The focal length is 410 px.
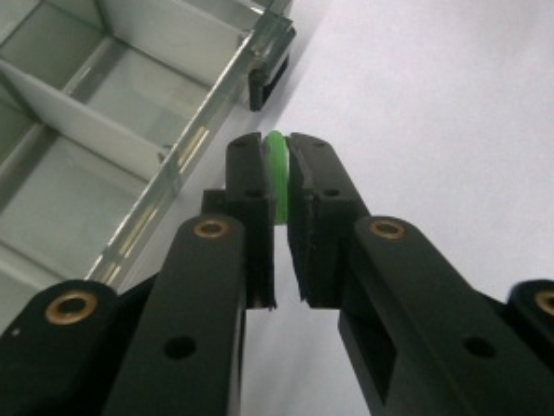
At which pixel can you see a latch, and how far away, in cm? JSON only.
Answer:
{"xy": [267, 81], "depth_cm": 14.7}

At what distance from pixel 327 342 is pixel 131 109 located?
118 mm

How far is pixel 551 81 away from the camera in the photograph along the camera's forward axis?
19.9 cm

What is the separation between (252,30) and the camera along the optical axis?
130 mm

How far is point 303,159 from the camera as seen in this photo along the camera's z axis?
0.304 feet

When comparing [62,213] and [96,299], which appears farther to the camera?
[62,213]

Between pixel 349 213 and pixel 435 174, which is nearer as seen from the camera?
pixel 349 213

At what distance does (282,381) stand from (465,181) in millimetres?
111

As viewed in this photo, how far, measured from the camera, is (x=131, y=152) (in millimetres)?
129

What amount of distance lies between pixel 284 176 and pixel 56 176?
0.324 feet

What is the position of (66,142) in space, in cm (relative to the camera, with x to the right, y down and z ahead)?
(-8.2, -2.6, 15.3)

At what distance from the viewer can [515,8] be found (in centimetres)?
21.0

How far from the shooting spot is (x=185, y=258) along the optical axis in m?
0.065

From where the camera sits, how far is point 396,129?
7.00 inches

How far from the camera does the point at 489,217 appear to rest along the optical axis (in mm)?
173

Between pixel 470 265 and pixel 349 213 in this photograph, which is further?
pixel 470 265

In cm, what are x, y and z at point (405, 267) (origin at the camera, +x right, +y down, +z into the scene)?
(2.1, 1.0, 6.6)

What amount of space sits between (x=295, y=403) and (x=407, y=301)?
9.8cm
